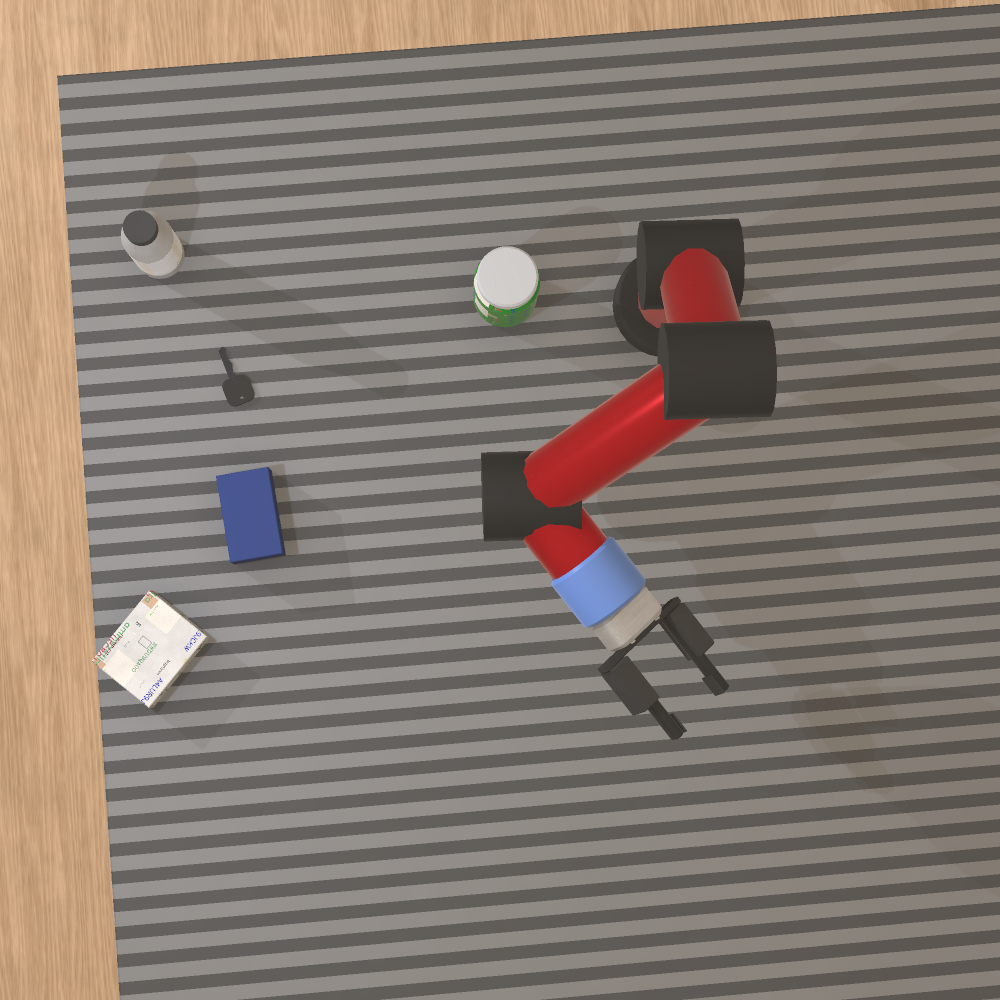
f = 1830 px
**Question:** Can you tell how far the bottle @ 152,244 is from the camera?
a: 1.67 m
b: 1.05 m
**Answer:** a: 1.67 m

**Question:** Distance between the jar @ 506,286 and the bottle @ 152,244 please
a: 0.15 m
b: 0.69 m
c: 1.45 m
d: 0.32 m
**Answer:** d: 0.32 m

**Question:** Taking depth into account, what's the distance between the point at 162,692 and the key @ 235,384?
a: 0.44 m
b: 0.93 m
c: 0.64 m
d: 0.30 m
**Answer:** d: 0.30 m

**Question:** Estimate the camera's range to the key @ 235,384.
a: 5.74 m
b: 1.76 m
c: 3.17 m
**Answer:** b: 1.76 m

